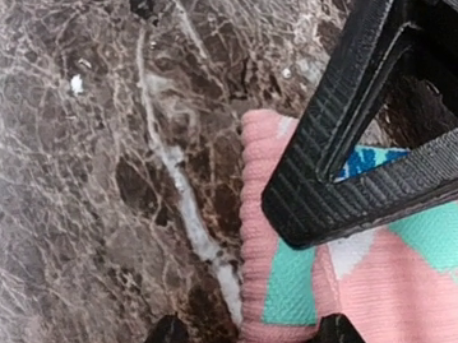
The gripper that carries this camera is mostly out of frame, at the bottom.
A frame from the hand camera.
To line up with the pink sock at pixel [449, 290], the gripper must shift right.
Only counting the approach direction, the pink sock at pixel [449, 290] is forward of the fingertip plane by 20 mm.
